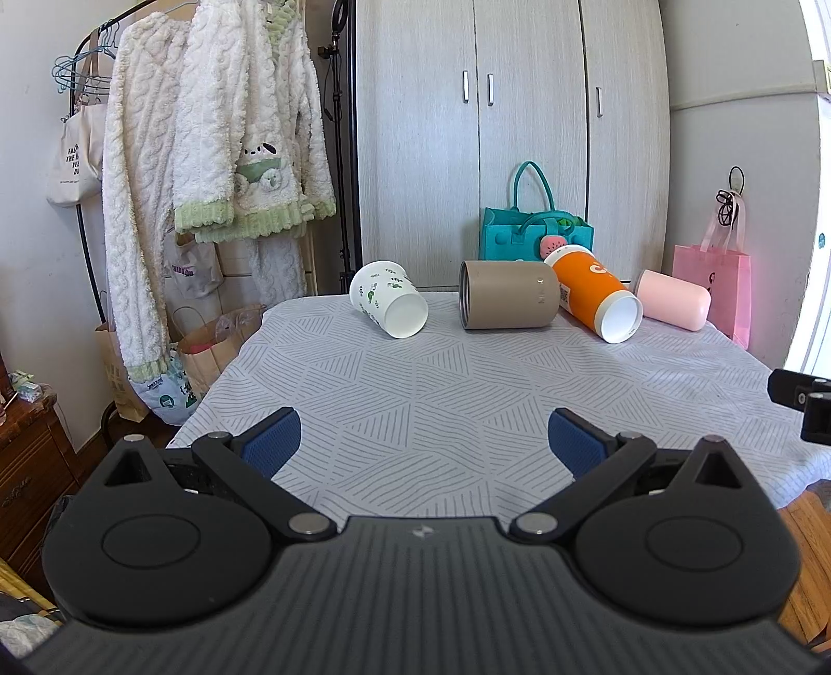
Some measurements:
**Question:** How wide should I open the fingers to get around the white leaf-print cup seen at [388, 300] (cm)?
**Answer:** about 5.9 cm

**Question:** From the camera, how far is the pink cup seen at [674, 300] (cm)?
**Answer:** about 41.6 cm

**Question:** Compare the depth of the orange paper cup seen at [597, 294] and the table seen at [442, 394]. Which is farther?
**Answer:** the orange paper cup

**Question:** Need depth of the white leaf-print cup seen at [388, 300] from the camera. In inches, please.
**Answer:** about 15.4 in

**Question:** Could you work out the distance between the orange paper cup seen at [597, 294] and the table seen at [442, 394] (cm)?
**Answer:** about 21.1 cm

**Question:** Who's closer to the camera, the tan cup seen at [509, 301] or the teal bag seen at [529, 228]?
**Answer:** the tan cup

